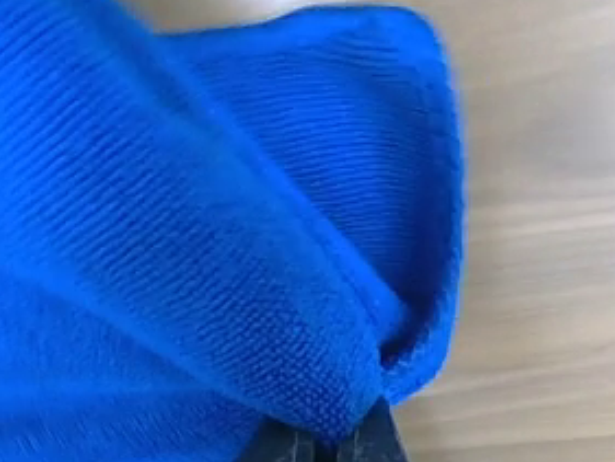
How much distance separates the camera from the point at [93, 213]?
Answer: 131 mm
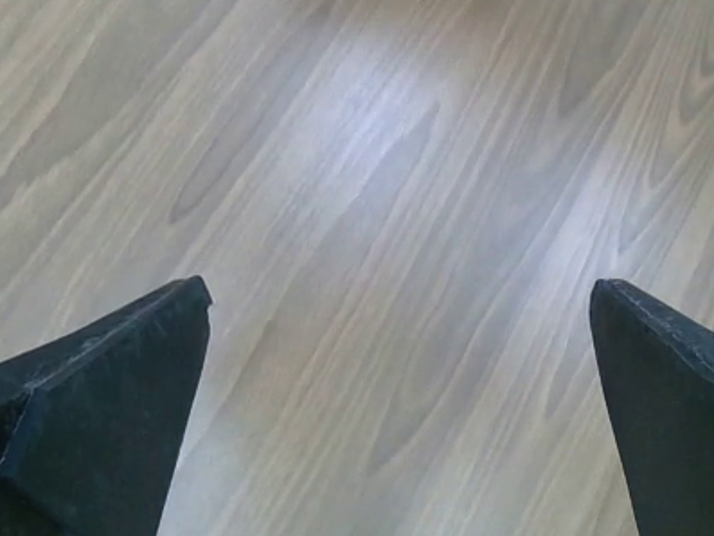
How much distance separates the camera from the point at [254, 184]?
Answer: 364 mm
